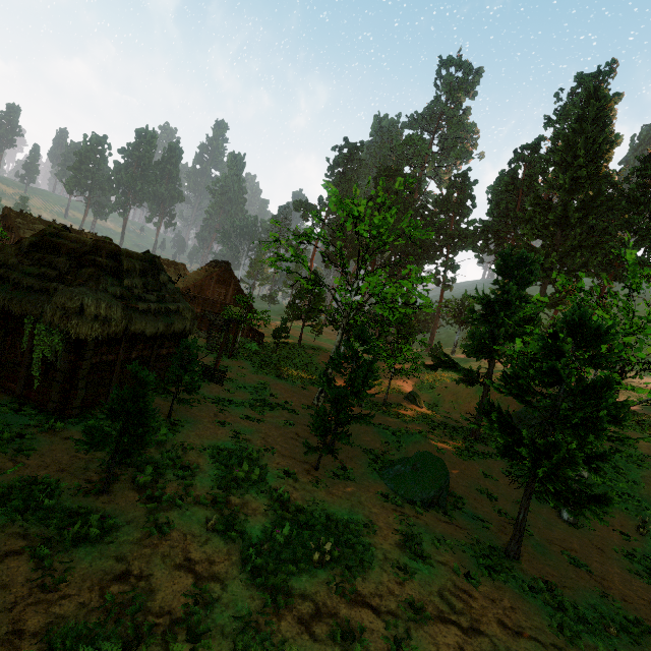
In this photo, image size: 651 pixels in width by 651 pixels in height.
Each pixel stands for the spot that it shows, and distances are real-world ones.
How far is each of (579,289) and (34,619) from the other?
2016 cm

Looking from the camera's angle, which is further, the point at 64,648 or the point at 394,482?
the point at 394,482

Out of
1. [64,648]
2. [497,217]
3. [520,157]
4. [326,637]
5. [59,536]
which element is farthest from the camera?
[520,157]

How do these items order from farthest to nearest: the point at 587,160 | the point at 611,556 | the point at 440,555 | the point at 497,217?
the point at 497,217 > the point at 587,160 > the point at 611,556 > the point at 440,555

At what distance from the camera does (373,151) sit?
74438 mm

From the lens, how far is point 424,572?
9.35 m

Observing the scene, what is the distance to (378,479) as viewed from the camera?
46.4 ft

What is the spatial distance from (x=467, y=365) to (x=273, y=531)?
120ft

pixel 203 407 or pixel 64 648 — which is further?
pixel 203 407

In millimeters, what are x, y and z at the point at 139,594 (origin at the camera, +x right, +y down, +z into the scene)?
(-3720, 5392, 6523)

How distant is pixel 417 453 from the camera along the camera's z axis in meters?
15.2

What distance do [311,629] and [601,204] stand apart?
147 feet

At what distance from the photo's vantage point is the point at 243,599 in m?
7.09

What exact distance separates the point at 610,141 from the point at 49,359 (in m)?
52.8

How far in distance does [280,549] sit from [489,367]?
19642 millimetres

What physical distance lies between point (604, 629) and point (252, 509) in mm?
10336

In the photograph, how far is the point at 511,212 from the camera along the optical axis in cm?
4353

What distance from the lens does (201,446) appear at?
1280 centimetres

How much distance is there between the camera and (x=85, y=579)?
6586mm

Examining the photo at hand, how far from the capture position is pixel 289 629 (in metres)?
6.71

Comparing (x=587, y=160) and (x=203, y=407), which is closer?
(x=203, y=407)

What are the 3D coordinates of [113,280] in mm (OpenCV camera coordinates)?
(-8445, -1802, 12961)

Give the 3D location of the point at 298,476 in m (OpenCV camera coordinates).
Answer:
(-1.04, 5.84, 12.59)
